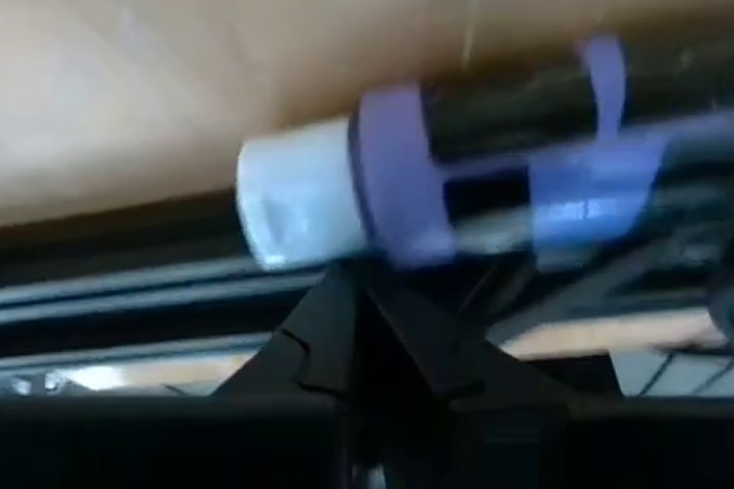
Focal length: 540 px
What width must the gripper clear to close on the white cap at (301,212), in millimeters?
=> 24 mm
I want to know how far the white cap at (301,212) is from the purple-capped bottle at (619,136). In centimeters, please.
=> 5.8 cm
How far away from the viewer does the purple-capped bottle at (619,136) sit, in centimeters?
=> 9.0 cm
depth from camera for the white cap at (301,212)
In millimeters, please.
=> 108 mm
